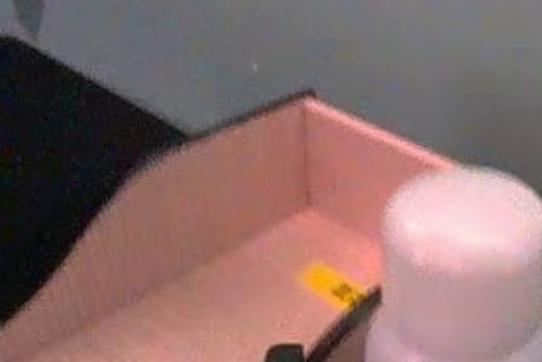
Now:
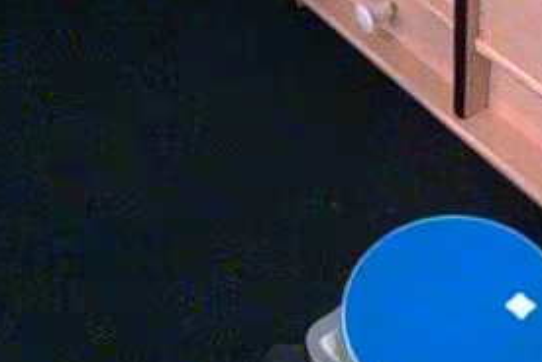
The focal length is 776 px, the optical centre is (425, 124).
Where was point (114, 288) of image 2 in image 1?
out of view
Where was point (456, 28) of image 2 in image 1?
out of view
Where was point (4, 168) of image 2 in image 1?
out of view
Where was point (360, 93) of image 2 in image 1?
out of view
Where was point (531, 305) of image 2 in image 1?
out of view
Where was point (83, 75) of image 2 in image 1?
out of view
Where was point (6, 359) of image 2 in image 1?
out of view
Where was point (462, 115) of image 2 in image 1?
out of view
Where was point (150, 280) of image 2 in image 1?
out of view
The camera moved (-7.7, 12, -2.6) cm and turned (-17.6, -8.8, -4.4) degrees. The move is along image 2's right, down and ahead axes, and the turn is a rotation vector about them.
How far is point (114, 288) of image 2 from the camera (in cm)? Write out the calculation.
In image 1: out of view, so can't triangulate
Depth ~ 25.2 cm
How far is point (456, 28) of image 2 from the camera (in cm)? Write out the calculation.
In image 1: out of view, so can't triangulate
Depth ~ 26.8 cm
